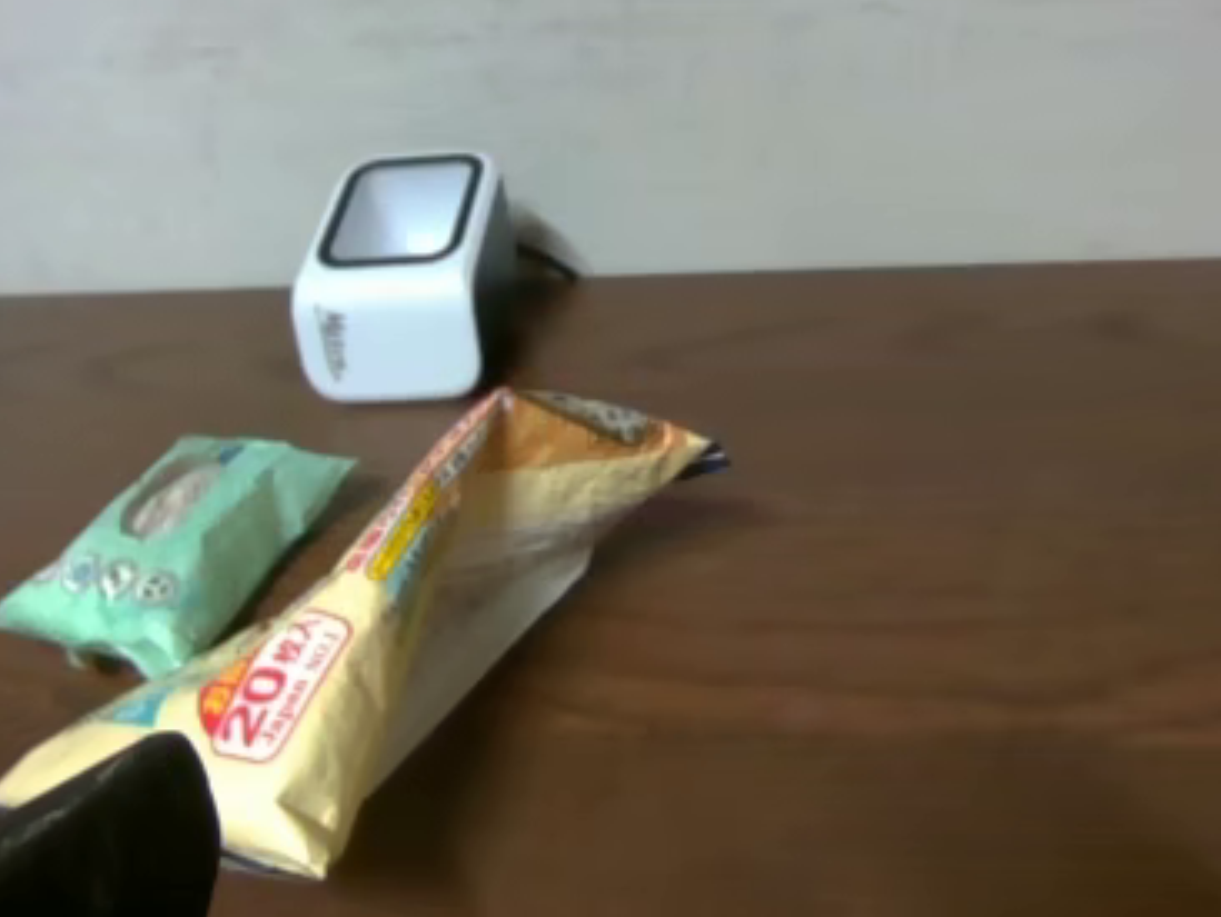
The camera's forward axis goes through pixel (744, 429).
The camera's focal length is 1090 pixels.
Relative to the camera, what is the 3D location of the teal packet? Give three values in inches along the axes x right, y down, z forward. -7.8, 2.0, 14.1
